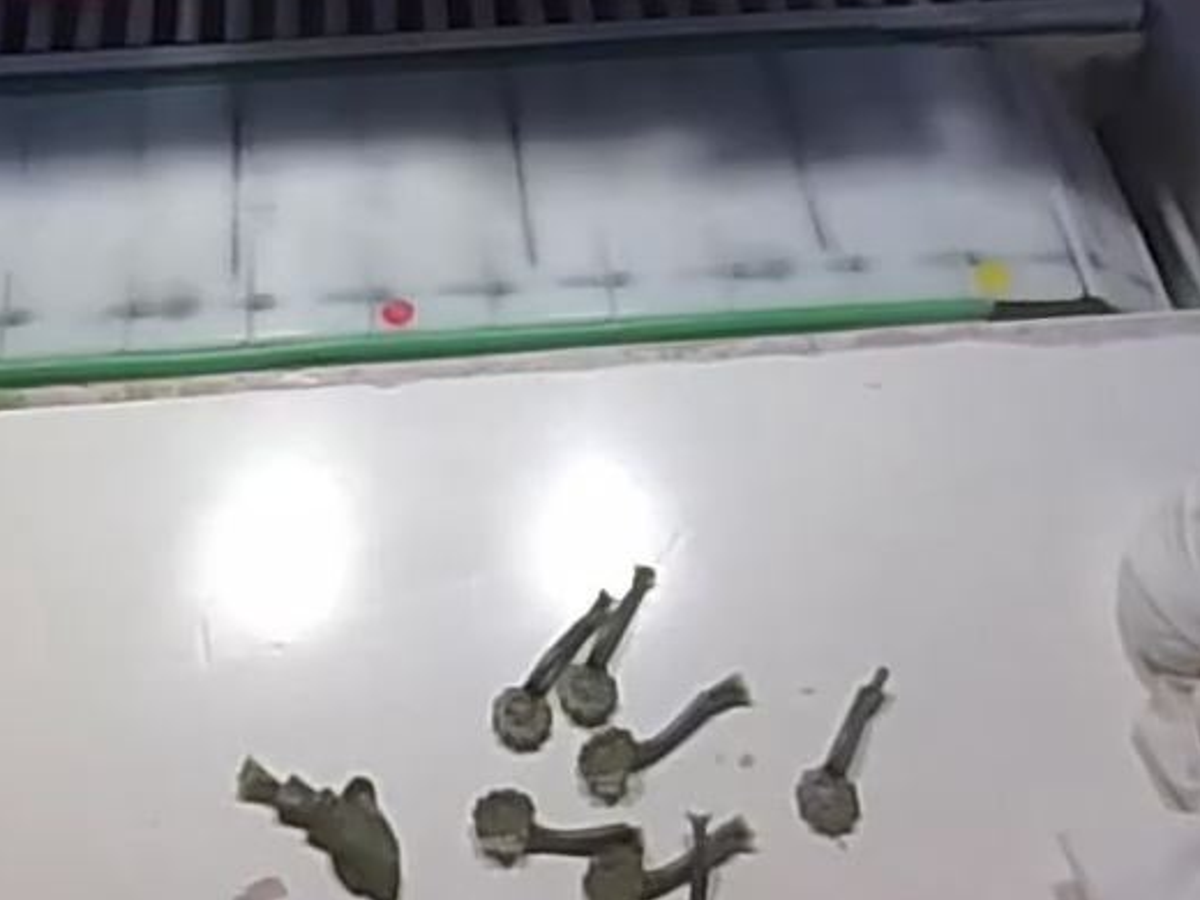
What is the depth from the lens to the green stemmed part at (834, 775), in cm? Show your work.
Opposite edges: (876, 670), (837, 840)
Physical span parallel to the image plane ≈ 4.6 cm
Span in pixels = √((876 - 837)² + (840 - 670)²) = 174 px
Focal length ≈ 1440 px
Depth = focal length · physical span / span in pixels = 1440 · 4.6 / 174 = 38.1 cm
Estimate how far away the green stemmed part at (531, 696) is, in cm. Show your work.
Opposite edges: (601, 591), (522, 754)
Physical span parallel to the image plane ≈ 4.9 cm
Span in pixels = √((601 - 522)² + (754 - 591)²) = 181 px
Depth = focal length · physical span / span in pixels = 1440 · 4.9 / 181 = 39.0 cm
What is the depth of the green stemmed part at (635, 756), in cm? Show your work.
Opposite edges: (586, 793), (742, 677)
Physical span parallel to the image plane ≈ 5.2 cm
Span in pixels = √((742 - 586)² + (793 - 677)²) = 194 px
Depth = focal length · physical span / span in pixels = 1440 · 5.2 / 194 = 38.6 cm
